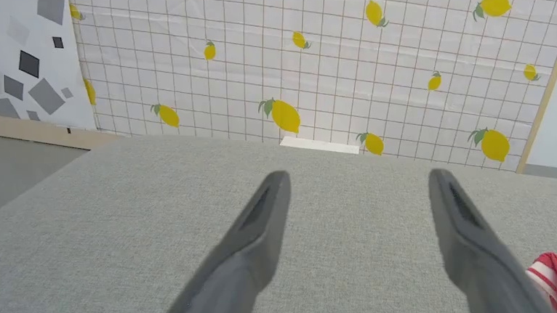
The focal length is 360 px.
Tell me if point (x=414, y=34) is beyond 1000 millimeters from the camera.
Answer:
no
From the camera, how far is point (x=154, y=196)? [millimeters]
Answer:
385 millimeters
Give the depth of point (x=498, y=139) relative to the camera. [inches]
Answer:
34.9 inches
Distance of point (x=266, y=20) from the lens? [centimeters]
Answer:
90.8 centimeters
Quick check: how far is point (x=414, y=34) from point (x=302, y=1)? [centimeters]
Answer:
28.7 centimeters
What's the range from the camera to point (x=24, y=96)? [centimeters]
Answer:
121.0 centimeters
